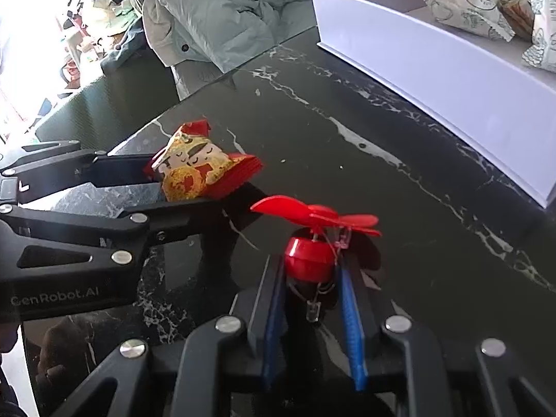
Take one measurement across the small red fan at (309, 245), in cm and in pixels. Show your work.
Physical span ≈ 3.0 cm
Opposite edges: (302, 280), (319, 204)
Span in the image = √((319 − 302)² + (280 − 204)²) = 78 px
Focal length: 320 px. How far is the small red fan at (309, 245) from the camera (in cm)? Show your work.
Distance = focal length × physical span ÷ span in the image = 320 × 3.0 ÷ 78 = 12.3 cm
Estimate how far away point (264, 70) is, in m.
0.258
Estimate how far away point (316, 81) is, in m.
0.231
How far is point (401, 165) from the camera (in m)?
0.165
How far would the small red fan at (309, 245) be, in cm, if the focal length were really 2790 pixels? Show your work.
Distance = focal length × physical span ÷ span in the image = 2790 × 3.0 ÷ 78 = 107.3 cm
